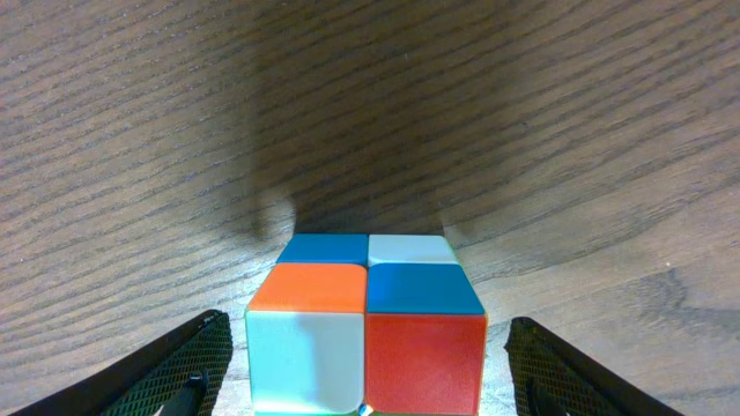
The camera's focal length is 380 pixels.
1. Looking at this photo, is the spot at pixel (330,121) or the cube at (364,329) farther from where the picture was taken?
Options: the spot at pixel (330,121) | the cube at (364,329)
the spot at pixel (330,121)
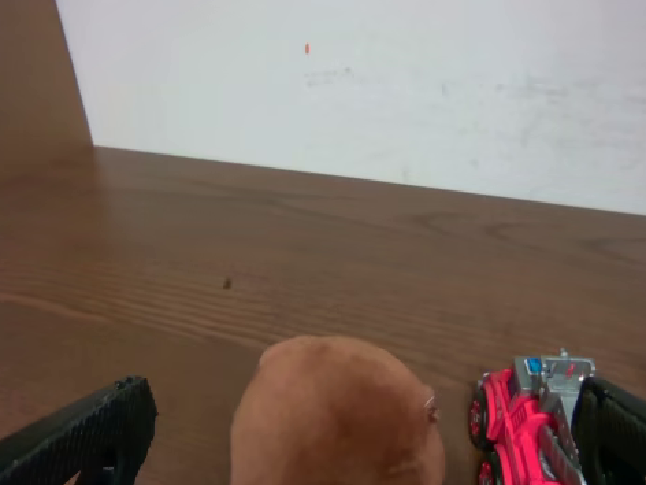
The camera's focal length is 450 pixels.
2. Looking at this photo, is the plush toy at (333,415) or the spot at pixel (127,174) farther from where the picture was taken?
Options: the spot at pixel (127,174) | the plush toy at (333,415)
the spot at pixel (127,174)
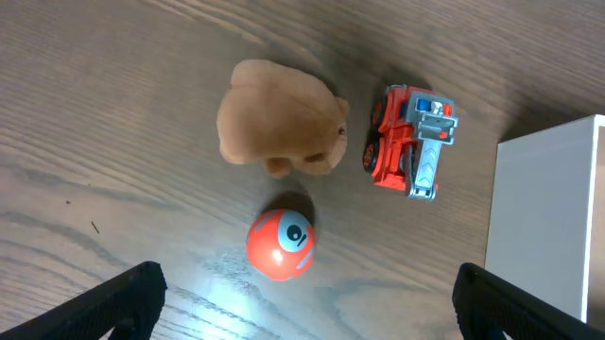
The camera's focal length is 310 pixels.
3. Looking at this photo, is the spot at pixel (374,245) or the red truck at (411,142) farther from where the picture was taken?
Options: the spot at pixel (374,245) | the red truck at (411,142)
the spot at pixel (374,245)
